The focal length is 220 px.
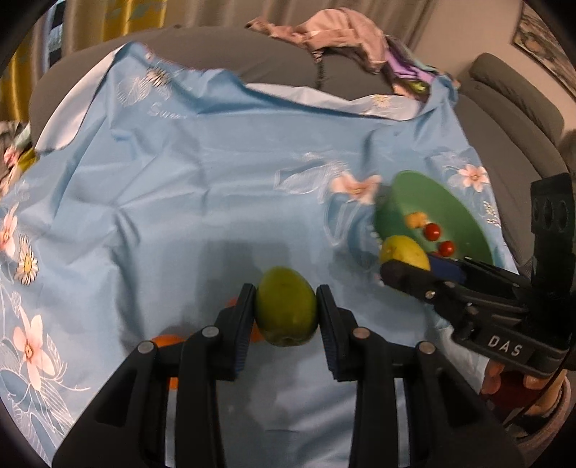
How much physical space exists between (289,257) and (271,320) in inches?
5.64

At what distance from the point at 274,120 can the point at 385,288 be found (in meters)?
0.396

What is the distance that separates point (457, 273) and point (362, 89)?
58.8 cm

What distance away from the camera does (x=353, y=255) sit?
0.826ft

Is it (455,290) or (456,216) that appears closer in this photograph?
(455,290)

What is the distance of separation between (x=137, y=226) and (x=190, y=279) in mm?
88

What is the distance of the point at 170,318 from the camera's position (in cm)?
16.9

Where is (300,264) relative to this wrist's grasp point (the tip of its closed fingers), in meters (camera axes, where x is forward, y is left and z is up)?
(0.108, -0.013, 0.004)

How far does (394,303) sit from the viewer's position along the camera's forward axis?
0.209m

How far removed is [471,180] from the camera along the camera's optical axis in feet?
1.681

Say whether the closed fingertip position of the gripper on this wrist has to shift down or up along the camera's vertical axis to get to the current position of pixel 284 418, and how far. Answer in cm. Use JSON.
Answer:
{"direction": "down", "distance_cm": 11.9}

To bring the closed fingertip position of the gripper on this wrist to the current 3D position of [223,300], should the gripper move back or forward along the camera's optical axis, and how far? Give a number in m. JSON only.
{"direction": "forward", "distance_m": 0.064}

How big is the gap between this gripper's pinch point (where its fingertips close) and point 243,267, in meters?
0.101

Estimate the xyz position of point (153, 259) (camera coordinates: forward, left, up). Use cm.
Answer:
(19.7, 14.0, -2.4)

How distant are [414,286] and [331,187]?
0.666 ft

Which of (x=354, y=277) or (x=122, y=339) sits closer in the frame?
(x=122, y=339)

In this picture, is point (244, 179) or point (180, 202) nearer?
point (180, 202)

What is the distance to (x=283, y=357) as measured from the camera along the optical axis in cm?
17.5

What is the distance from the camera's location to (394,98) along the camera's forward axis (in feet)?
1.637

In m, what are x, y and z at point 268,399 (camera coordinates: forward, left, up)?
(0.148, 0.017, -0.138)

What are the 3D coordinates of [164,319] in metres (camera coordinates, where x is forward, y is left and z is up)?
(0.167, 0.113, -0.076)

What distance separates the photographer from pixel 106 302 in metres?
0.134

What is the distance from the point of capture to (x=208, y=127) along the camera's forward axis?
1.176 feet

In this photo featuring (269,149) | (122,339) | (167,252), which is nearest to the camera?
(122,339)

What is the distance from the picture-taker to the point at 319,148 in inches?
15.10

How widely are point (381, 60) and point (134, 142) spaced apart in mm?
639

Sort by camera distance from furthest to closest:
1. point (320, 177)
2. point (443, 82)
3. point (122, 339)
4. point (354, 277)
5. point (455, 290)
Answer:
point (443, 82)
point (320, 177)
point (354, 277)
point (122, 339)
point (455, 290)
